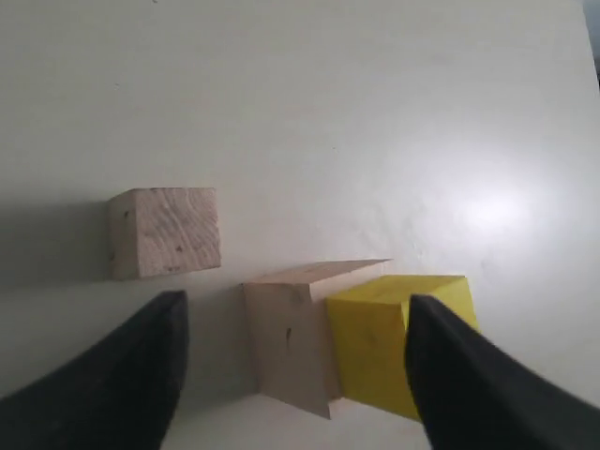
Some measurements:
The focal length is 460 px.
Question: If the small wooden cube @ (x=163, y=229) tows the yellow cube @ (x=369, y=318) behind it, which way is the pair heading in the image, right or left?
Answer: left

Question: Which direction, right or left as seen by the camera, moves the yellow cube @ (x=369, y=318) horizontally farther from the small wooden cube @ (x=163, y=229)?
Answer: right

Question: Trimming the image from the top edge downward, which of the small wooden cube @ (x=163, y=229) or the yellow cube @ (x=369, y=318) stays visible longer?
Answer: the yellow cube

